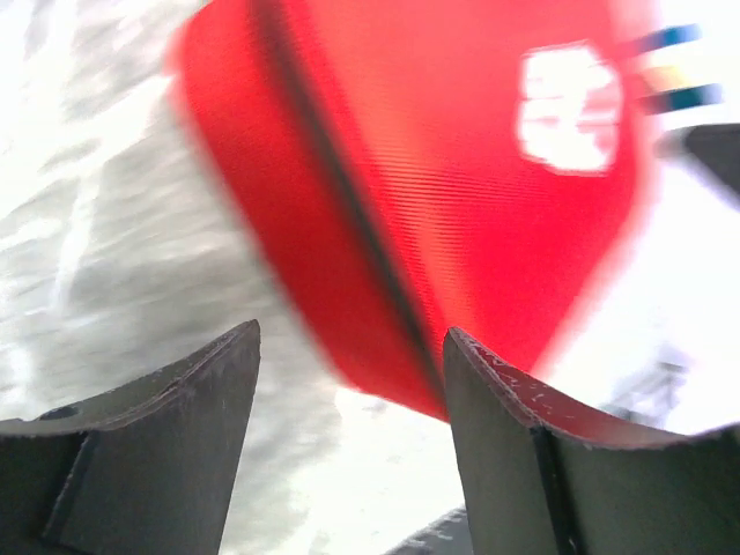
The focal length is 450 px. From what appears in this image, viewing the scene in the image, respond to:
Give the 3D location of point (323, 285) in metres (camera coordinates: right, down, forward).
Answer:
(-0.020, 0.002, 0.198)

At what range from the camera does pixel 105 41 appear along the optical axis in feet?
0.553

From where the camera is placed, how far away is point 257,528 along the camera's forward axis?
0.757ft

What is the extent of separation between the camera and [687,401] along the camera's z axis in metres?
0.696

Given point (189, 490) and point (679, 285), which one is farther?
point (679, 285)

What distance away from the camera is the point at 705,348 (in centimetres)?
66.7

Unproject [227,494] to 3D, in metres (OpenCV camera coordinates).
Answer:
(-0.037, 0.056, 0.117)

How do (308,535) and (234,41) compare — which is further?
(308,535)

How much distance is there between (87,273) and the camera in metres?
0.172

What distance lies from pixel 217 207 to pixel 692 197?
0.678m

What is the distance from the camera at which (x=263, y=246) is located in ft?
0.684

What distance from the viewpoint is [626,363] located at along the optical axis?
525mm

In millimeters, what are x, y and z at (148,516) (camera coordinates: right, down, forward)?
(-37, 40, 76)

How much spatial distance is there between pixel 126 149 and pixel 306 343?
12.3cm

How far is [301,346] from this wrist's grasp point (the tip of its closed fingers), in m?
0.094

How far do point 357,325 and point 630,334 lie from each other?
45.5 centimetres

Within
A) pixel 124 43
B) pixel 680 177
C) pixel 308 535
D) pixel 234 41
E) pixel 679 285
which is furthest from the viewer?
pixel 679 285

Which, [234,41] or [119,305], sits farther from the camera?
[119,305]

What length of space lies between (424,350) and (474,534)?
0.269ft

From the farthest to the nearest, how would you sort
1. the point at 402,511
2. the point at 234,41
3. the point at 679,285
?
the point at 679,285
the point at 402,511
the point at 234,41

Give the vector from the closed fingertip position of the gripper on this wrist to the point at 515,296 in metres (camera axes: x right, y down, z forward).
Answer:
(0.068, -0.011, 0.041)

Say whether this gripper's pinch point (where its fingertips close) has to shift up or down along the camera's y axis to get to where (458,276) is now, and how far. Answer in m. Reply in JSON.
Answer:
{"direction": "up", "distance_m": 0.019}

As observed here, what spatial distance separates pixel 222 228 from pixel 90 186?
54 millimetres

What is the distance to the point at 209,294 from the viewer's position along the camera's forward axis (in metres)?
0.204

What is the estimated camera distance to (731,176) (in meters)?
0.224

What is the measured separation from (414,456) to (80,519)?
26.6 centimetres

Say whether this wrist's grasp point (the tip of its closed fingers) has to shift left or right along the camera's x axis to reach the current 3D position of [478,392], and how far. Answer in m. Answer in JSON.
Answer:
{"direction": "right", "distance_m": 0.031}
